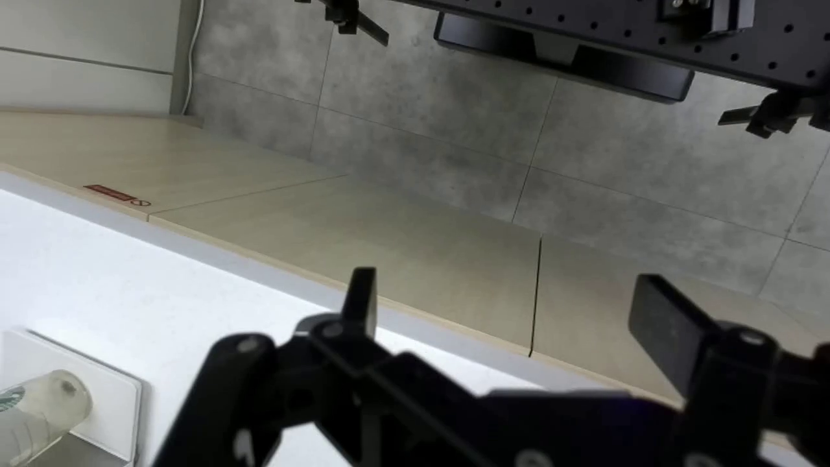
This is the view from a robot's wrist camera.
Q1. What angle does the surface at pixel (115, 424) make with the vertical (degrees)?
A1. ~86°

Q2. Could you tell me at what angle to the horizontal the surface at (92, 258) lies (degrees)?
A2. ~0°

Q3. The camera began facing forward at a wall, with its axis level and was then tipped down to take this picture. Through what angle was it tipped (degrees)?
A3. ~71°

